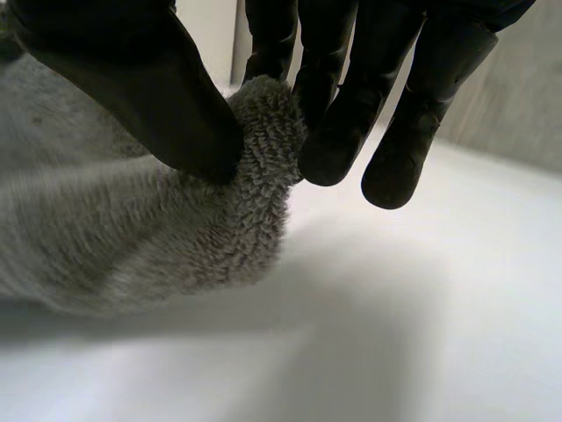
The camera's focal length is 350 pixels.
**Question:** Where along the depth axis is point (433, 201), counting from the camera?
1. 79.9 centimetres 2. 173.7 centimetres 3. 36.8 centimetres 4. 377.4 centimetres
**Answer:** 3. 36.8 centimetres

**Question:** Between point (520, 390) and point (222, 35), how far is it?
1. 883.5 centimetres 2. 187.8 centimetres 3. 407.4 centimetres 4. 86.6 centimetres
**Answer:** 4. 86.6 centimetres

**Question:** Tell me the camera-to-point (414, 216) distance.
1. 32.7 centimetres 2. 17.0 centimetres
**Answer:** 1. 32.7 centimetres

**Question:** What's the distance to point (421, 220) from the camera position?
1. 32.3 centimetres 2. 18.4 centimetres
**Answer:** 1. 32.3 centimetres

